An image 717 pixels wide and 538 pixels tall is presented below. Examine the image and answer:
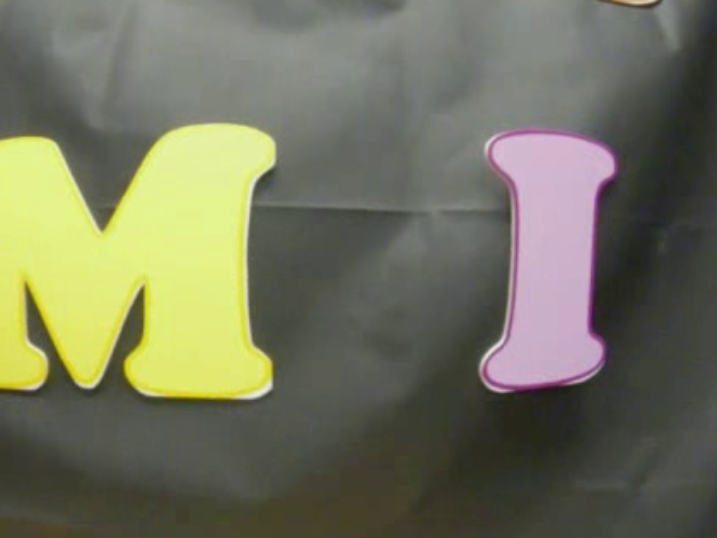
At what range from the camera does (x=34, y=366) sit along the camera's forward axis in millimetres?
557

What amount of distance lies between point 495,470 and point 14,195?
28.02 inches

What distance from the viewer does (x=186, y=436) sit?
0.59m

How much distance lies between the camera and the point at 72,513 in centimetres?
55.9

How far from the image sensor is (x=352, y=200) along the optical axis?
61.1 cm

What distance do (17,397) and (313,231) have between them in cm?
42.4

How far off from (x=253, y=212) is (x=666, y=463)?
688 millimetres

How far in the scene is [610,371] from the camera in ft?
2.15

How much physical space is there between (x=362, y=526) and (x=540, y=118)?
622 millimetres

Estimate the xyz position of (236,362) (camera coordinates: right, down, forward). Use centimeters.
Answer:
(-13.5, 11.7, 58.5)

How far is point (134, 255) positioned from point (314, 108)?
27.6 cm

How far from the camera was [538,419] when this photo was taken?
0.65 meters

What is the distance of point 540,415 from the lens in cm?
64.6

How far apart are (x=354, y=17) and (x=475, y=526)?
2.481ft

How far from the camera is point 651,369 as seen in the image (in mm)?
658

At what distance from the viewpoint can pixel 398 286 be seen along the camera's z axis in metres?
0.61

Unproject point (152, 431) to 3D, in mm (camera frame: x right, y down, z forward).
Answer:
(-242, 213, 583)

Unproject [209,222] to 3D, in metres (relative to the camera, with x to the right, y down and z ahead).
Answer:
(-0.161, -0.059, 0.578)
